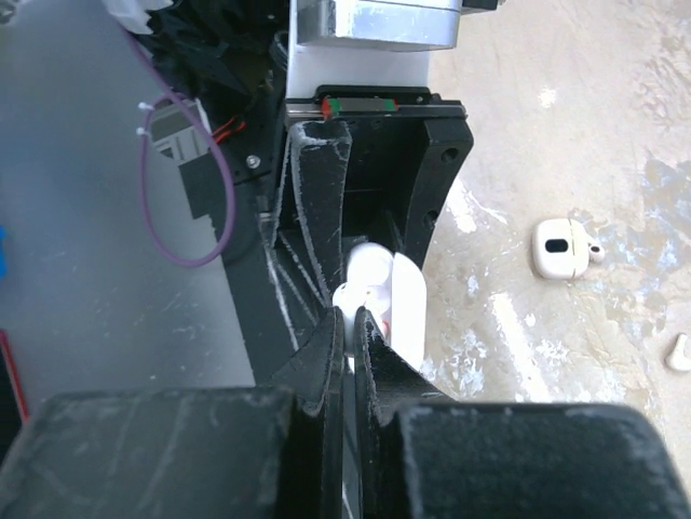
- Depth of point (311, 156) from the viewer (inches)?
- 6.2 inches
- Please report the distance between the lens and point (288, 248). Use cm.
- 21.3 centimeters
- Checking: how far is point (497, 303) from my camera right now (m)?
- 0.386 meters
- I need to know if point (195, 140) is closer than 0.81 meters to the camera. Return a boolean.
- true
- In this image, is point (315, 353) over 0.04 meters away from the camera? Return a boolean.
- true
